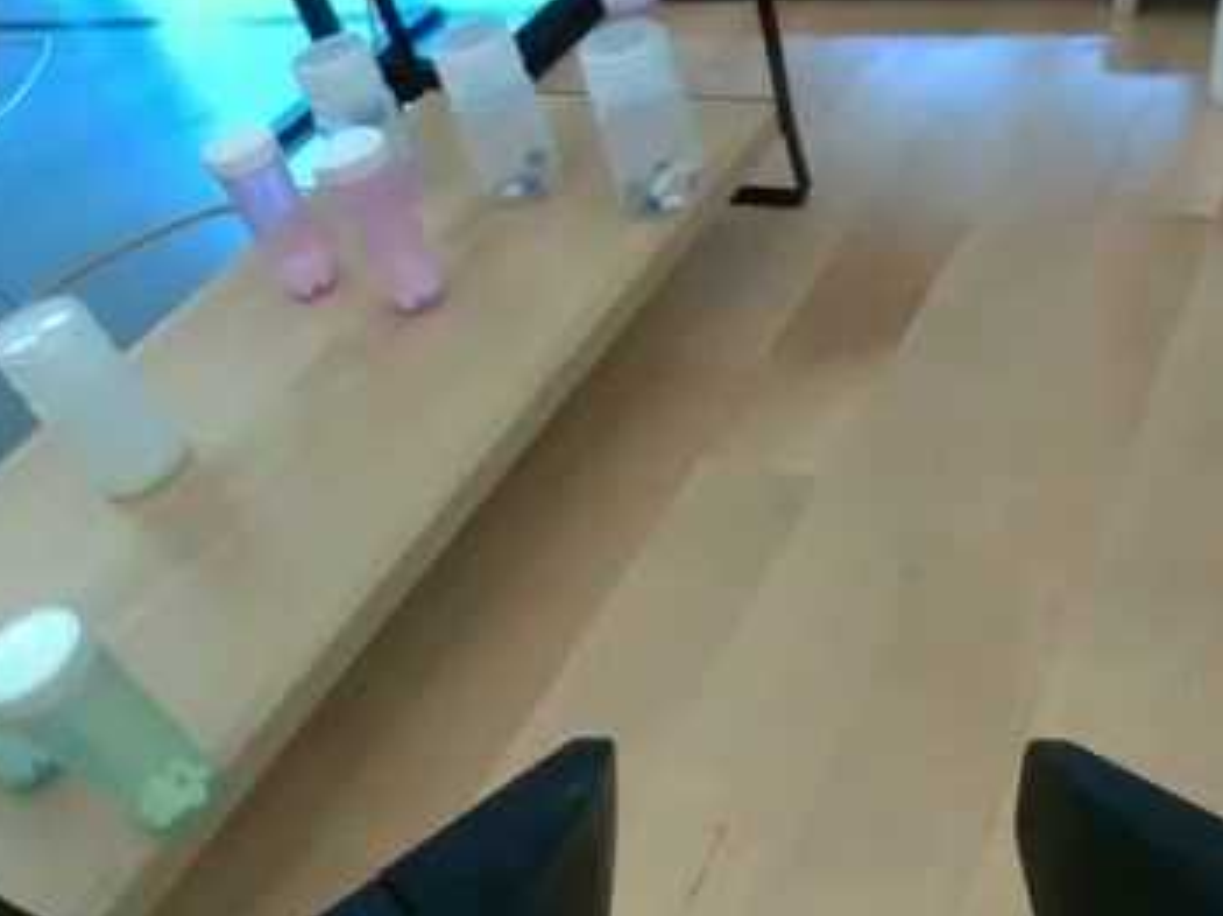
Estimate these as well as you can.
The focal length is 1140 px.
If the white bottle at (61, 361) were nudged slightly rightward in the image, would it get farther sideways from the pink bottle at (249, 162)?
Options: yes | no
no
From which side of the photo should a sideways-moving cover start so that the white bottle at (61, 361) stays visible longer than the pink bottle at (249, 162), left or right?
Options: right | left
right
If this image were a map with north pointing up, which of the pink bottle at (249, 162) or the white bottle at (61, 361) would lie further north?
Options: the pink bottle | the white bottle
the pink bottle
